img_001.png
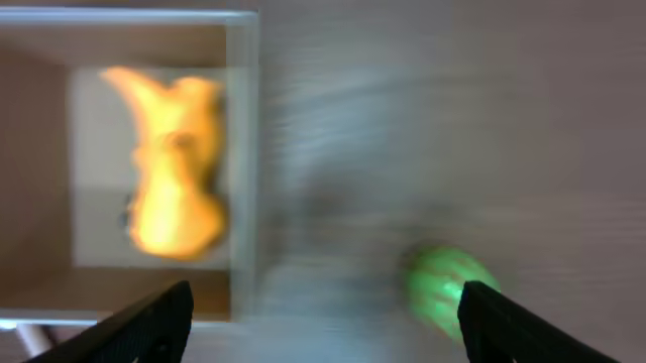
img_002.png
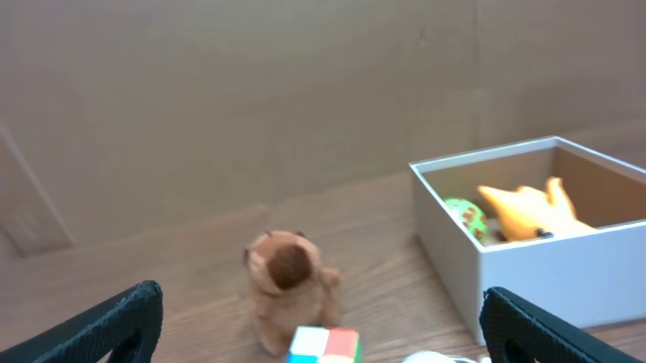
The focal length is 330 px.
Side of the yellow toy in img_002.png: right.
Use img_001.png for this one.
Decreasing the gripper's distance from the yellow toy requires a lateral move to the left.
